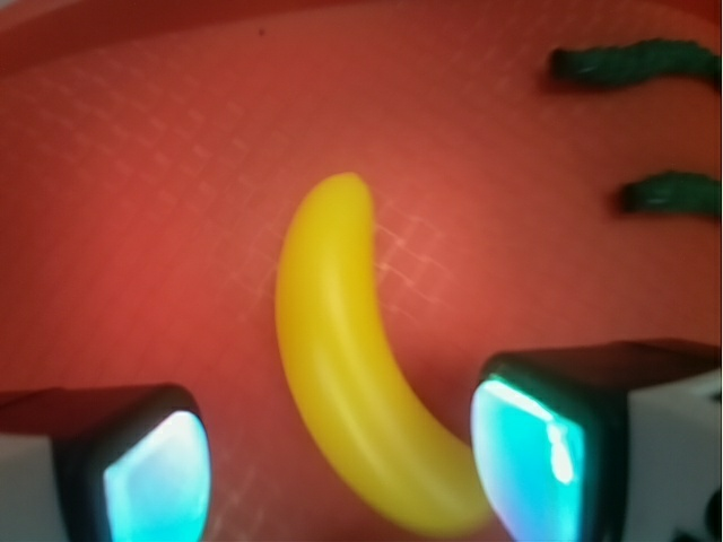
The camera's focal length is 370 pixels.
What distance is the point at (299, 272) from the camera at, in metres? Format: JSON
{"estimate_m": 0.081}
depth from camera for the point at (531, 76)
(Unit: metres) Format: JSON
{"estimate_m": 0.112}
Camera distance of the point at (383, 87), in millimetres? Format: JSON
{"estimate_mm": 109}
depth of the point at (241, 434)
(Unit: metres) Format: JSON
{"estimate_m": 0.096}
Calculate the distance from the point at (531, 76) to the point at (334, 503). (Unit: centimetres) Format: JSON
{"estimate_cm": 13.8}
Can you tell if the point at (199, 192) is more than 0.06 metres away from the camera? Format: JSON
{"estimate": true}
